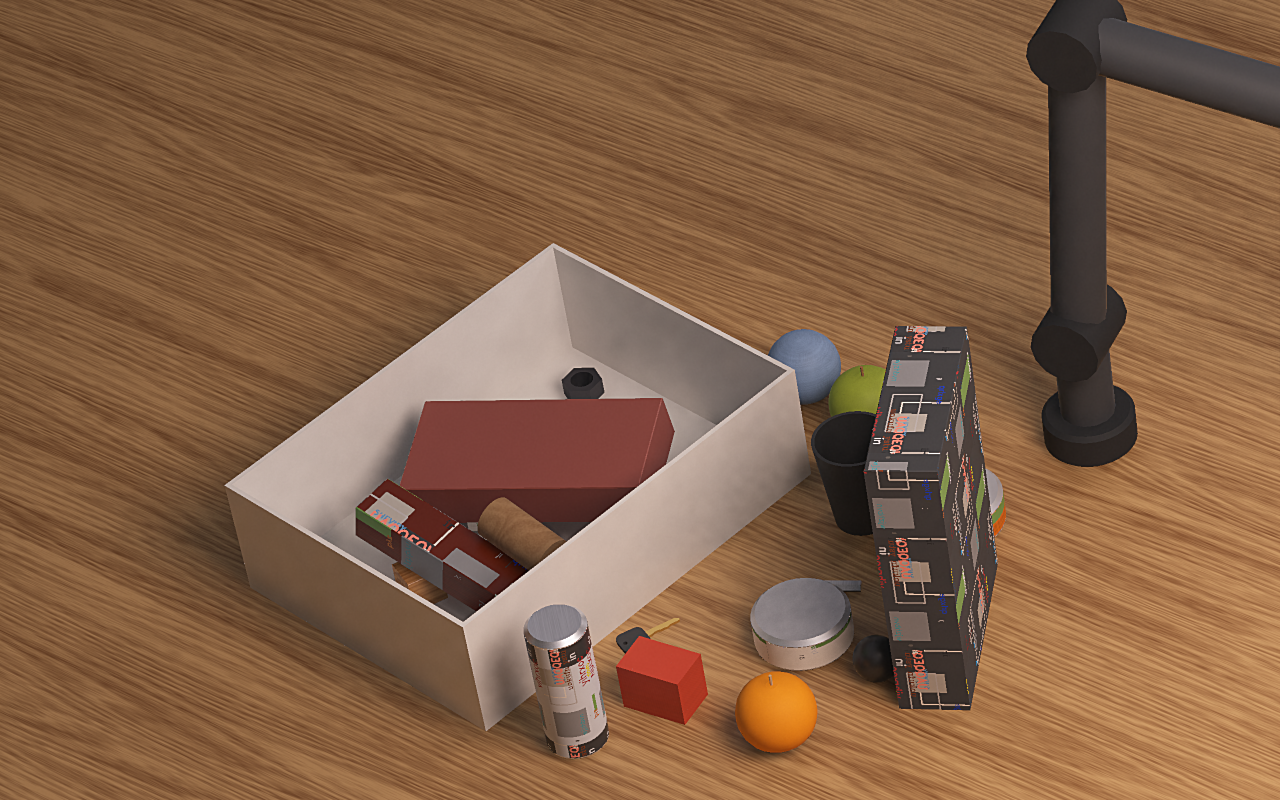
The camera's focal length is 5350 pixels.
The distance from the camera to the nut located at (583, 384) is 4.8 m.
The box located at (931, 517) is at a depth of 4.3 m.
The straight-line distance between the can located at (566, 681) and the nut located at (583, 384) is 0.5 m.
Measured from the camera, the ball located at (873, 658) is 4.4 m away.
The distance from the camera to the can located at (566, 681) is 4.4 m.
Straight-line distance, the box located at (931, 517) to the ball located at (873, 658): 0.2 m.
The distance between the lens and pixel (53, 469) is 4.8 m.
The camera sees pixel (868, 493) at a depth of 4.3 m.
